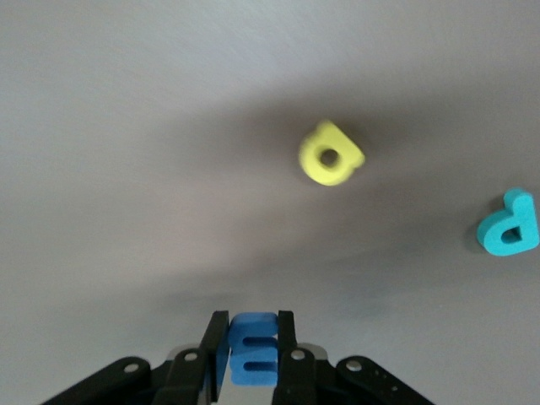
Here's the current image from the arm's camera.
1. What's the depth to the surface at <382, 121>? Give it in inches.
6.1
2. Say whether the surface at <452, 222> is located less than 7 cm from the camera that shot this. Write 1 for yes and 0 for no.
0
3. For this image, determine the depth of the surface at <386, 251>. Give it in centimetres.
18.1
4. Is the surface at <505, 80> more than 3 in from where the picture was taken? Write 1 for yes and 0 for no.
1
